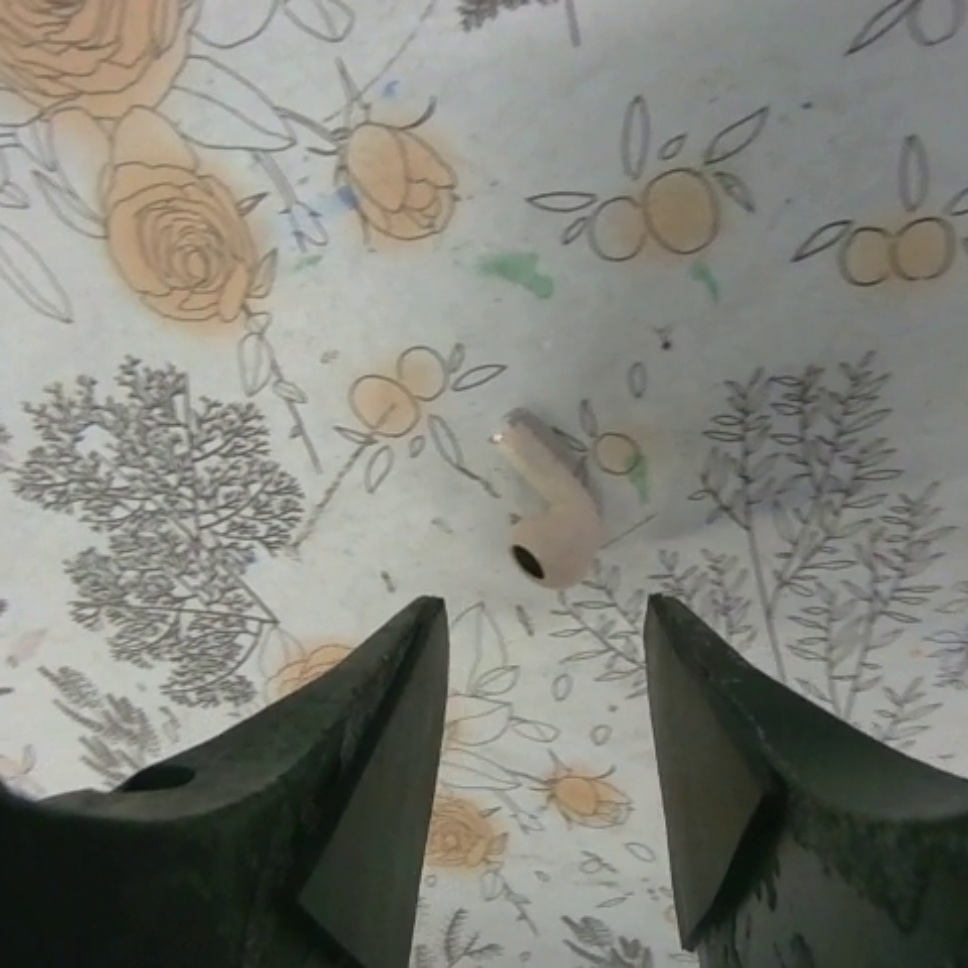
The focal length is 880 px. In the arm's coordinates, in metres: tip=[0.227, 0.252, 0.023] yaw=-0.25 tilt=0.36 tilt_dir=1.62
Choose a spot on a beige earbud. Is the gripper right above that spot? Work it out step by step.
Beige earbud: pixel (557, 539)
Going straight down, the gripper lands at: (557, 546)
Gap right in the image ≈ 0.001 m
Gap up in the image ≈ 0.001 m
Image right, in the arm's axes = (cos(yaw), sin(yaw)) = (cos(-0.25), sin(-0.25)) = (0.969, -0.247)
Image up, in the arm's axes = (-sin(yaw), cos(yaw)) = (0.247, 0.969)
Move = gap right · image right + gap up · image up = 0.001 · (0.969, -0.247) + 0.001 · (0.247, 0.969) = (0.001, 0.001) m
Goal = tip + move = (0.227, 0.252) + (0.001, 0.001) = (0.228, 0.253) m
Length of the move = √(0.001² + 0.001²) = 0.001 m
Lined up (within 0.02 m)? 0.001 < 0.02, so yes
